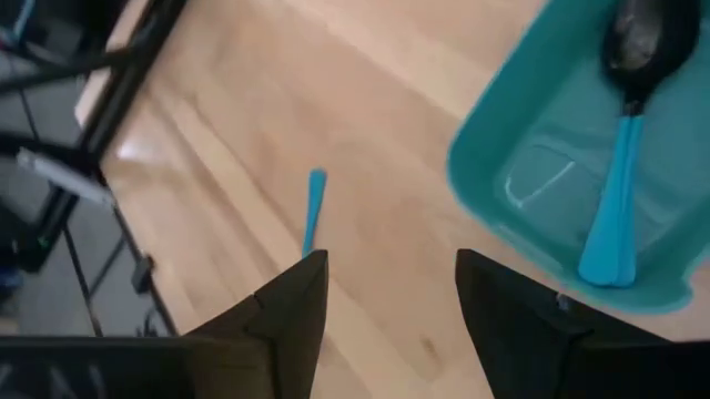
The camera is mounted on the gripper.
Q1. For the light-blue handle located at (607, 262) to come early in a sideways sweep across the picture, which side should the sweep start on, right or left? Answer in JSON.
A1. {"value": "right"}

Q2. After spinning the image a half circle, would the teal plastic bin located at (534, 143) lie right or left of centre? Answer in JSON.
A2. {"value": "left"}

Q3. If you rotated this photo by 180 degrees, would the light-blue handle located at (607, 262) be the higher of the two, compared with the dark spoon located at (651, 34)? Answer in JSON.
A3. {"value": "yes"}

